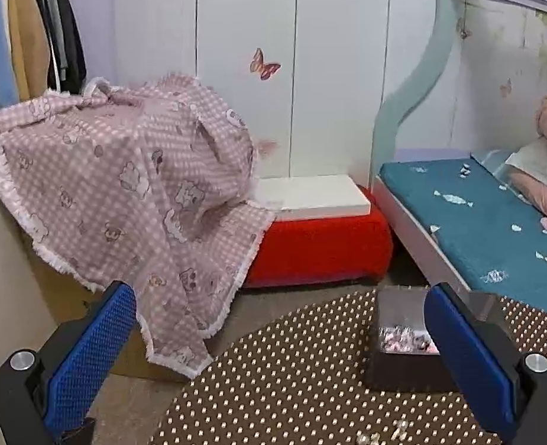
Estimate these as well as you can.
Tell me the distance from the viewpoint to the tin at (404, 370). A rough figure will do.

Its depth is about 0.3 m.

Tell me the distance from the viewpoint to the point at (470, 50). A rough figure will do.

Its depth is about 1.4 m.

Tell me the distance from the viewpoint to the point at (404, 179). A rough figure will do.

Its depth is about 1.5 m.

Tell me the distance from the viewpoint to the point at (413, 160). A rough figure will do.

Its depth is about 1.6 m.

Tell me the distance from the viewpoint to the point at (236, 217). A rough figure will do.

Its depth is about 1.3 m.

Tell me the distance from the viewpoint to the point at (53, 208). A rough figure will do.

Its depth is about 0.8 m.

